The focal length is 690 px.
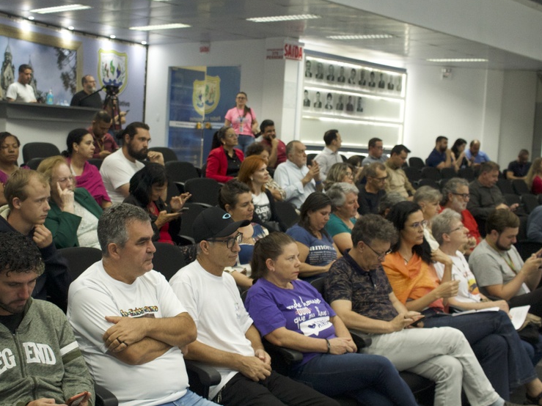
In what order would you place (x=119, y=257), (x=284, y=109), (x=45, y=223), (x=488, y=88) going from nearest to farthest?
1. (x=119, y=257)
2. (x=45, y=223)
3. (x=284, y=109)
4. (x=488, y=88)

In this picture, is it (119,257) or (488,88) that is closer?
(119,257)

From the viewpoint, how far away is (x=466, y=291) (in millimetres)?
4208

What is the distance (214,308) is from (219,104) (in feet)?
35.4

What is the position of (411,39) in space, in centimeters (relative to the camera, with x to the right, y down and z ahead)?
(226, -265, 1127)

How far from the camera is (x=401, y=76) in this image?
1570 centimetres

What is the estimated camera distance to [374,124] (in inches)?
602

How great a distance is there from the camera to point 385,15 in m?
9.08

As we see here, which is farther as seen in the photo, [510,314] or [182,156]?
[182,156]

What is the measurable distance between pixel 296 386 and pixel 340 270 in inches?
31.8

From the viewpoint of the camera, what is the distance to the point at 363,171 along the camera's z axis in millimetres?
7141

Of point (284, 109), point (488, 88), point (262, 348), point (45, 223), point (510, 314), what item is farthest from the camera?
point (488, 88)

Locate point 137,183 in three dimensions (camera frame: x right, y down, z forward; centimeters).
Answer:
(-82, -12, 419)

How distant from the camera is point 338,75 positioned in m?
13.9

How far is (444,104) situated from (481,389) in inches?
500

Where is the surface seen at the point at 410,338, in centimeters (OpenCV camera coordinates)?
(68, 66, 339)

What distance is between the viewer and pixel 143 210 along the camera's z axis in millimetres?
2622

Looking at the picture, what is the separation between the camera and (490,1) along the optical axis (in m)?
11.2

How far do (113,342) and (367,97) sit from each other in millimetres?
13172

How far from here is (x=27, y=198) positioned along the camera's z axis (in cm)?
285

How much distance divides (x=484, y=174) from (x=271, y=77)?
5.56 m

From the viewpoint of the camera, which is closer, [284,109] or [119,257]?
[119,257]

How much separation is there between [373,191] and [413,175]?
4.14 meters
